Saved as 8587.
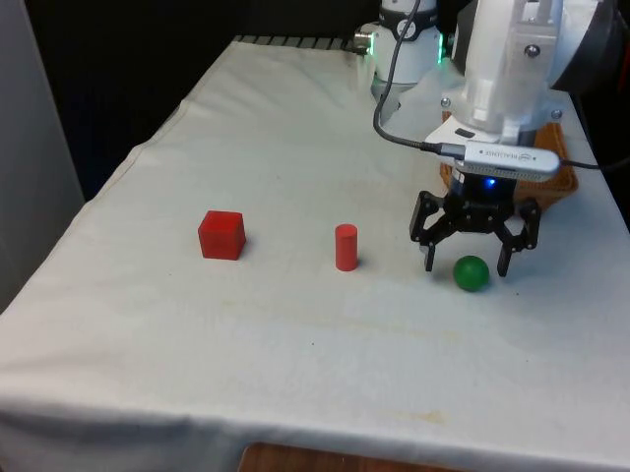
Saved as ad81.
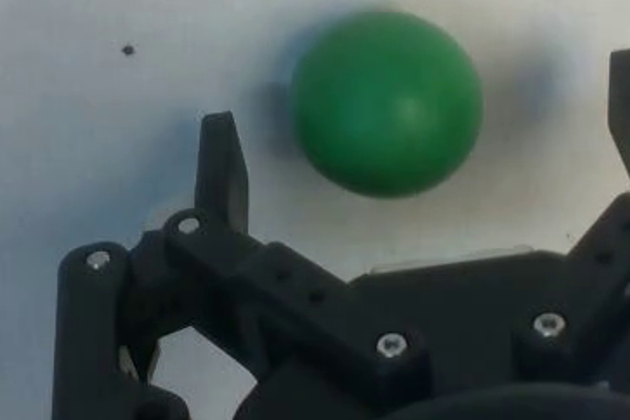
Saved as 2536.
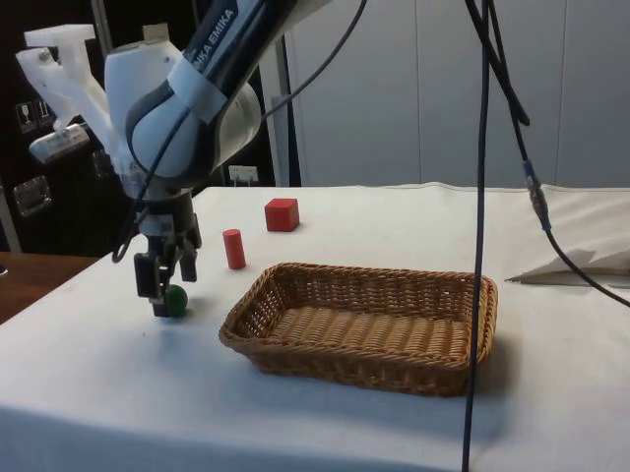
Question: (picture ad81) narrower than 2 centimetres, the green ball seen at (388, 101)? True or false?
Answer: False

